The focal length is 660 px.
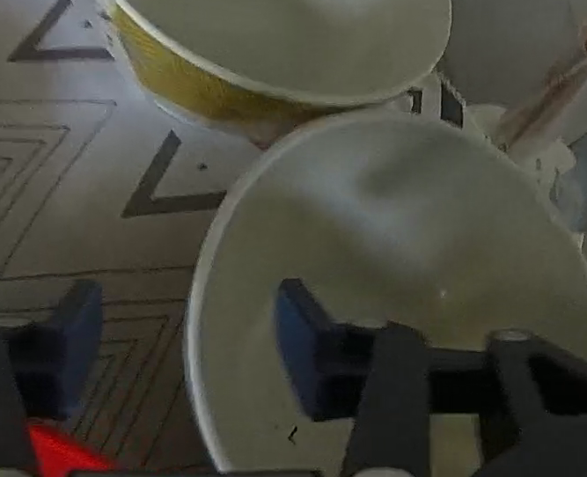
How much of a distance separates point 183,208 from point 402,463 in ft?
0.650

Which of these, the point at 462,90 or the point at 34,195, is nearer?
the point at 34,195

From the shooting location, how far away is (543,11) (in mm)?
835

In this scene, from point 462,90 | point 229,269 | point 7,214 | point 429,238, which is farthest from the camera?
point 462,90

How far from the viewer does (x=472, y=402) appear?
10.0 centimetres

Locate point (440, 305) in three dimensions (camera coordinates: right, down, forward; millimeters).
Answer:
(59, 28, 260)

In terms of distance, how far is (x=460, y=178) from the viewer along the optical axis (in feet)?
0.793

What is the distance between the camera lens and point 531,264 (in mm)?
242

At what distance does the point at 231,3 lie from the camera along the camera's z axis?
309 millimetres

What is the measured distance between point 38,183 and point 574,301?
0.683 feet

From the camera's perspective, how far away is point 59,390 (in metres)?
0.098

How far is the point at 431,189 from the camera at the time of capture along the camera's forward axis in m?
0.244

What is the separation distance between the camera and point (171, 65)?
20.1cm

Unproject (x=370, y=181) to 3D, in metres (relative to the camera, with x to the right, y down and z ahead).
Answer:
(0.028, -0.020, 0.236)

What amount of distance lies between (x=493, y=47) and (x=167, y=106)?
2.667 feet

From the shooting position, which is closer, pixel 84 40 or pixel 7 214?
pixel 7 214

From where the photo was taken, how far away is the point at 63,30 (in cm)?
26.7

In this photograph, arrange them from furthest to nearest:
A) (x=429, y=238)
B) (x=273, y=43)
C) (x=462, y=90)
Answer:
(x=462, y=90) > (x=273, y=43) > (x=429, y=238)

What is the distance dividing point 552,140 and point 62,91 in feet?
1.937

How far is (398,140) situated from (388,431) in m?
0.162

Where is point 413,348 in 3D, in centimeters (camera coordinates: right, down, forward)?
(1.8, 1.7, 9.8)

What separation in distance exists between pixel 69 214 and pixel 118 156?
33mm

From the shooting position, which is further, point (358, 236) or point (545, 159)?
point (545, 159)
